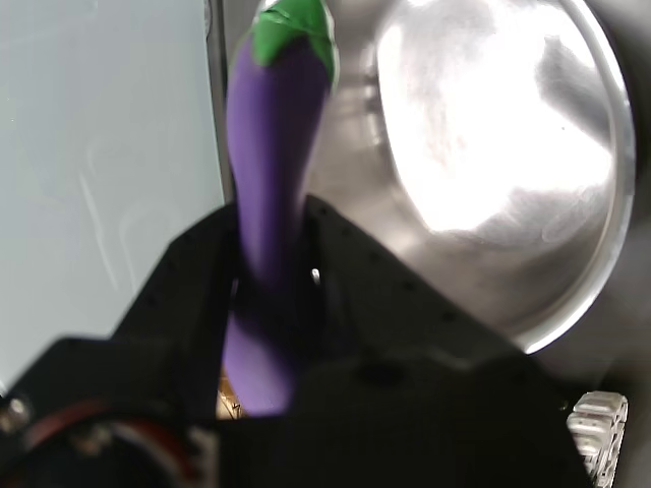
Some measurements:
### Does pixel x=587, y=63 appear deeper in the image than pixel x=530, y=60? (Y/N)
N

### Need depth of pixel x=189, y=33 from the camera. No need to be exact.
~43cm

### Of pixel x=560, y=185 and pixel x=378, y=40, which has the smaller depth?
pixel x=560, y=185

